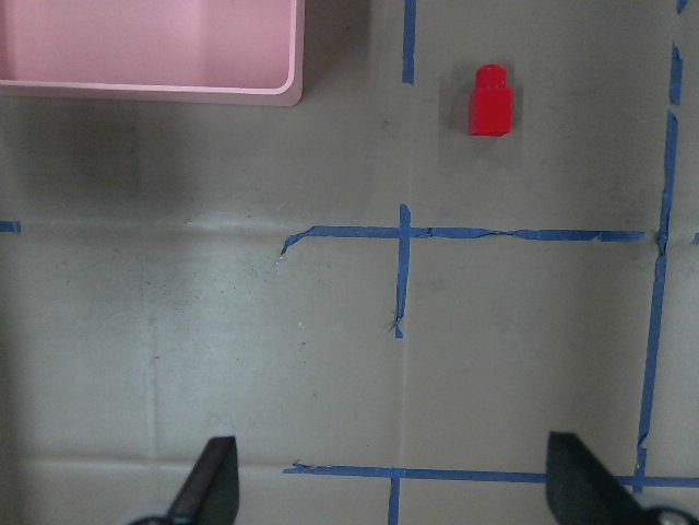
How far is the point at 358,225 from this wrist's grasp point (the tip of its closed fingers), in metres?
0.33

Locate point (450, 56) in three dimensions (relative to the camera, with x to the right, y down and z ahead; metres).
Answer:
(0.089, -0.185, 0.456)

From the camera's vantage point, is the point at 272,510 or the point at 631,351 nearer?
the point at 631,351

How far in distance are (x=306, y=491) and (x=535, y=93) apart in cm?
44.4

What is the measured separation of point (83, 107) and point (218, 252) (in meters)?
0.18

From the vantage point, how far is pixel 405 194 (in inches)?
18.65

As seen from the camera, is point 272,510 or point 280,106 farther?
point 272,510

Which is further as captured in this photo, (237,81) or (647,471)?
(647,471)

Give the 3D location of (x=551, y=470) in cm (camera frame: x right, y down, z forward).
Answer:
(5.6, 5.8, 14.2)

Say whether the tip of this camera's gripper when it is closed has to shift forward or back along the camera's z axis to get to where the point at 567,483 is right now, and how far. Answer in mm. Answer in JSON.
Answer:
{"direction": "back", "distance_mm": 29}

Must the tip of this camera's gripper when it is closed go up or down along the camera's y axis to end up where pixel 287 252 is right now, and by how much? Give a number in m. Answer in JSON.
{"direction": "up", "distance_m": 0.068}

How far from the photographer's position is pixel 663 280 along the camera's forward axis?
47.4 cm

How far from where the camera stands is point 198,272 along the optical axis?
492mm

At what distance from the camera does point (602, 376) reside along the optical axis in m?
0.49

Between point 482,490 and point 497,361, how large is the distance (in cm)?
13.4

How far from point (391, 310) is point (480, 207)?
127 millimetres

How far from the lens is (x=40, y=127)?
48.0 cm

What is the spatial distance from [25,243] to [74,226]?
0.176ft

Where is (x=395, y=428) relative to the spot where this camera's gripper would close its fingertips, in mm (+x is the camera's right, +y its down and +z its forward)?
(32, 107, 344)

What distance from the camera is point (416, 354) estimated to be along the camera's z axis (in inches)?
19.43

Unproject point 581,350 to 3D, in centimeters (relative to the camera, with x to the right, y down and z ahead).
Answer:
(22.0, 8.4, 48.6)

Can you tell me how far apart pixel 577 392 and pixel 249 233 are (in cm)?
35.1

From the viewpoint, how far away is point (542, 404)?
495 mm

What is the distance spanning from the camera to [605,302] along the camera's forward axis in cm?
47.9

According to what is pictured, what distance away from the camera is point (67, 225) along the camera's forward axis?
0.49m
